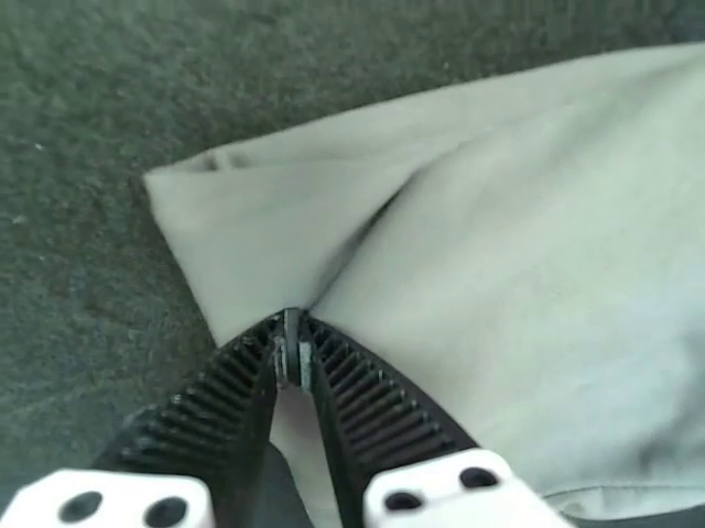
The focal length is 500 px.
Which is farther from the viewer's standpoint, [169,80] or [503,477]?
[169,80]

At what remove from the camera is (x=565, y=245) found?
156mm

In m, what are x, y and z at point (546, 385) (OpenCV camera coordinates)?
(0.072, 0.045, 0.174)

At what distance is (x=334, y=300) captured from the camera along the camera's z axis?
0.493 feet

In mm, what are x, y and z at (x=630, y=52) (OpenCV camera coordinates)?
(79, -55, 136)

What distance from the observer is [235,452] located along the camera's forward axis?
95 millimetres

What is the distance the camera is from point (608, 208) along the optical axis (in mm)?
153

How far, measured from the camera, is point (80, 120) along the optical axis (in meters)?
0.128

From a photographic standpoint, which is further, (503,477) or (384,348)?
(384,348)

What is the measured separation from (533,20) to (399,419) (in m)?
0.107

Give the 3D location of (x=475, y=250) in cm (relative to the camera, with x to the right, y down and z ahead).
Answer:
(4.1, -0.2, 15.0)

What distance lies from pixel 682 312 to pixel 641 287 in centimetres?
1.9

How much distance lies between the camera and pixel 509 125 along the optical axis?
145 mm

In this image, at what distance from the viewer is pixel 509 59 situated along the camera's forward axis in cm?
13.6

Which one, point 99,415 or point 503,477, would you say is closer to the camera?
point 503,477

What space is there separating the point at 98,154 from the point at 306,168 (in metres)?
0.055

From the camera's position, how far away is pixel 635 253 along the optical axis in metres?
0.159

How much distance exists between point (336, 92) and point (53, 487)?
106 mm

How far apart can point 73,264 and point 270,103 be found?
0.242 ft

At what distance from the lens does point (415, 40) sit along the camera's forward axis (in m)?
0.130

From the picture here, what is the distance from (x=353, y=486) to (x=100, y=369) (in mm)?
108
